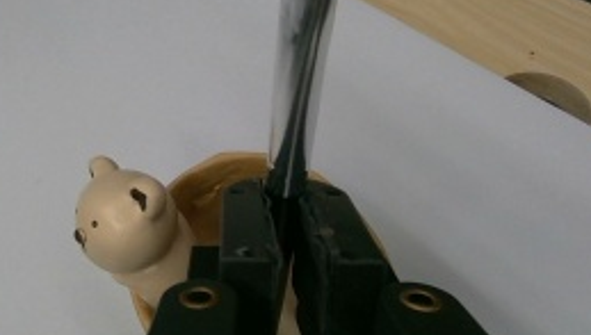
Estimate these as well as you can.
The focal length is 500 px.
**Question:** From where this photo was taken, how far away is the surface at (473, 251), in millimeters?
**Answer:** 215 millimeters

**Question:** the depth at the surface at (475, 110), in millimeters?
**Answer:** 254 millimeters

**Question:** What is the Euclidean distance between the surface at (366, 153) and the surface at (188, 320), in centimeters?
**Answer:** 18.5 centimeters

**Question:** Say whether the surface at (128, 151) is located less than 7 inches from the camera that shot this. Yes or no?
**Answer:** no

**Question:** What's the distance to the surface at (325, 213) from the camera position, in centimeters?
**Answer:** 9.5 centimeters

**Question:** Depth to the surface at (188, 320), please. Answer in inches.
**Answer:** 2.6 inches

